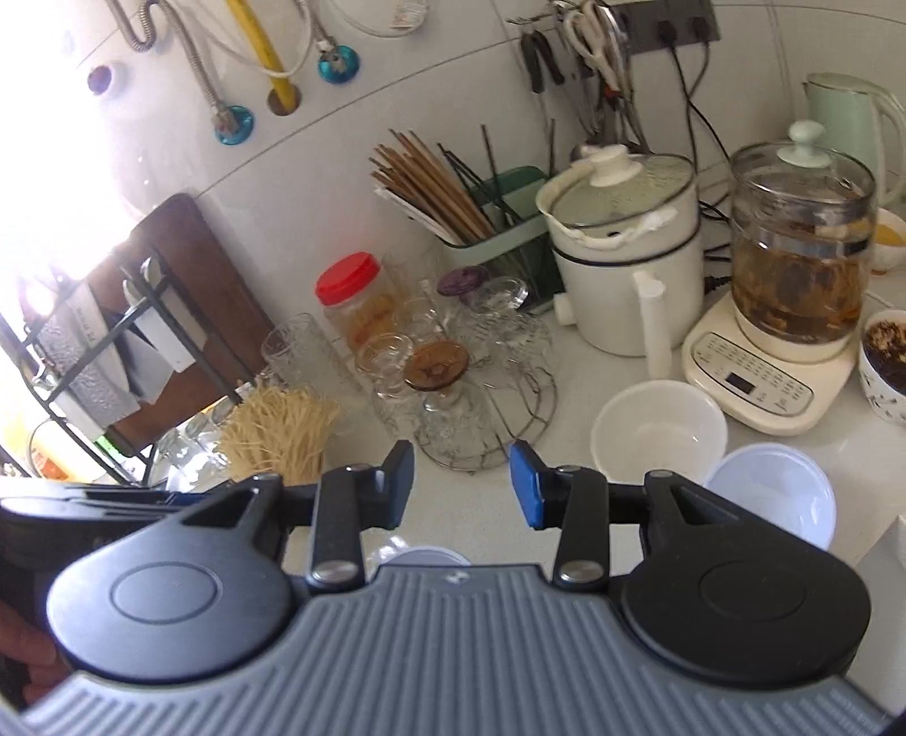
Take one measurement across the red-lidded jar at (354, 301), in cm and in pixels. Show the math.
Physical span ≈ 9.4 cm
Opposite edges: (327, 318), (389, 281)
Apparent span = sqrt((389 - 327)^2 + (318 - 281)^2) = 72 px
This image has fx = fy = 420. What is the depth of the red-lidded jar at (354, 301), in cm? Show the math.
Depth = focal length * physical span / apparent span = 420 * 9.4 / 72 = 54.8 cm
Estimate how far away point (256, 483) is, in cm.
8.4
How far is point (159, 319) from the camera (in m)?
0.40
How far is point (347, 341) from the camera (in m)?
0.55
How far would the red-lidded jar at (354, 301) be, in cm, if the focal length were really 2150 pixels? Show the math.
Depth = focal length * physical span / apparent span = 2150 * 9.4 / 72 = 280.7 cm
